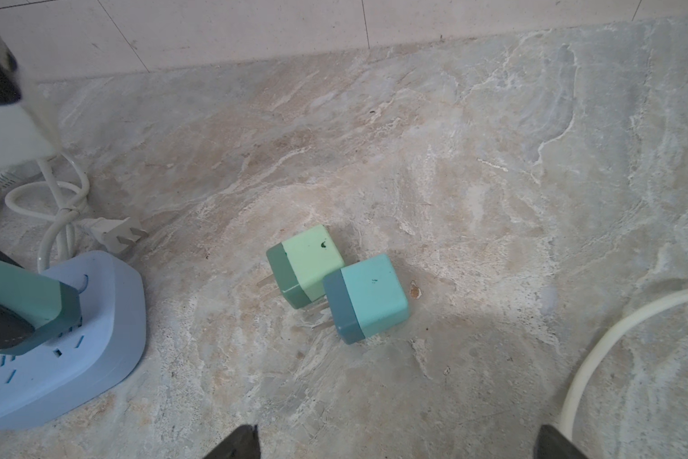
the blue socket cube @ (88,354) depth along approach from the fingertips ... 0.087 meters
side offset from the jaws to the blue socket cube @ (88,354) ... left by 0.184 meters
